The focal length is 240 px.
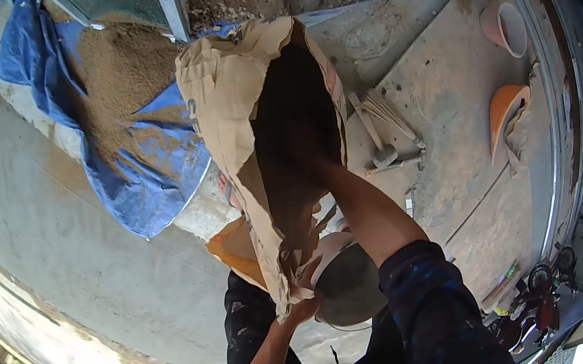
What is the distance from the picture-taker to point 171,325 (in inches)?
46.48

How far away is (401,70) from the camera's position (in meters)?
0.710

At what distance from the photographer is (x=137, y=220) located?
75.2 cm

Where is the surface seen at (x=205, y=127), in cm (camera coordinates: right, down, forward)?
(-6.3, -4.2, 16.9)

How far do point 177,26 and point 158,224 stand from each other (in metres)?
0.681

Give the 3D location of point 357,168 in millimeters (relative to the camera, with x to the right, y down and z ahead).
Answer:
(237, -51, 851)

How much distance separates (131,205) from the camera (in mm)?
738

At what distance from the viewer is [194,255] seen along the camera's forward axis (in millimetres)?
928

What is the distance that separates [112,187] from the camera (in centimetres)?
67.1

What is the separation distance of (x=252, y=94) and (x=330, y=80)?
18.7 centimetres

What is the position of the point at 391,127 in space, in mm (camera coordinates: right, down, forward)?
(361, -199, 801)

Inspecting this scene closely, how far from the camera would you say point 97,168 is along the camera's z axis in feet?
2.077

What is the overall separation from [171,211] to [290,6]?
0.777 meters

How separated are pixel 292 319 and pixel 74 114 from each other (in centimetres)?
95.4

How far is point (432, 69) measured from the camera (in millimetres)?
712

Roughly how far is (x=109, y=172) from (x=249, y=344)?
0.730 metres

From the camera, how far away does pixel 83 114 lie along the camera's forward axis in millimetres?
573
